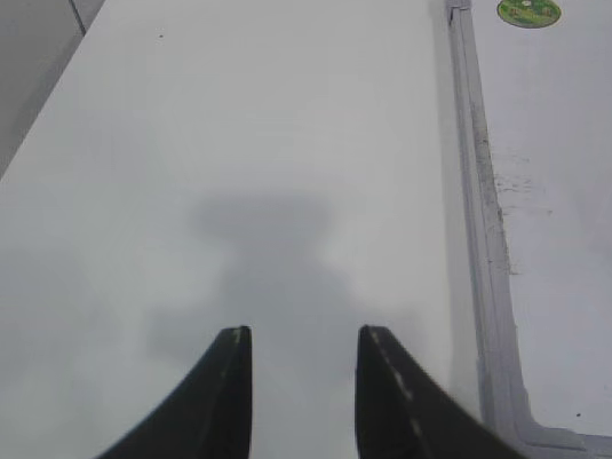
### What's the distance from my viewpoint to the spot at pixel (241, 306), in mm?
Approximately 357 mm.

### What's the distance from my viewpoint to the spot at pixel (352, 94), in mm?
Approximately 476 mm.

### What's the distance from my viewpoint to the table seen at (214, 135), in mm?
Approximately 456 mm.

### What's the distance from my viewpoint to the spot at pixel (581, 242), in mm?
Approximately 365 mm.

